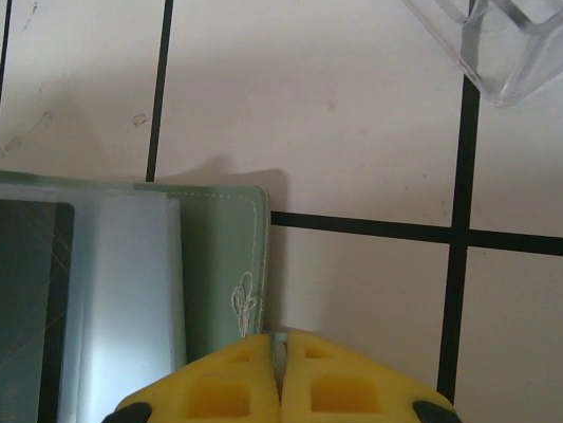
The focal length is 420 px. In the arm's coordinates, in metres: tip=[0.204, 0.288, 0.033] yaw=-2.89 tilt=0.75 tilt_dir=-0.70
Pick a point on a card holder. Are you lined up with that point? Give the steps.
Card holder: at (219, 265)
Where the gripper would land if lowered vertically: (319, 340)
Gap right in the image ≈ -0.030 m
Gap up in the image ≈ 0.020 m
Image right, in the arm's axes = (cos(yaw), sin(yaw)) = (cos(-2.89), sin(-2.89)) = (-0.969, -0.249)
Image up, in the arm's axes = (-sin(yaw), cos(yaw)) = (0.249, -0.969)
Move = gap right * image right + gap up * image up = -0.030 * (-0.969, -0.249) + 0.020 * (0.249, -0.969) = (0.034, -0.012) m
New position = tip + move = (0.204, 0.288) + (0.034, -0.012) = (0.238, 0.276) m
Length of the move = sqrt(0.034^2 + (-0.012)^2) = 0.036 m
Lined up (within 0.02 m)? 0.036 >= 0.02, so no
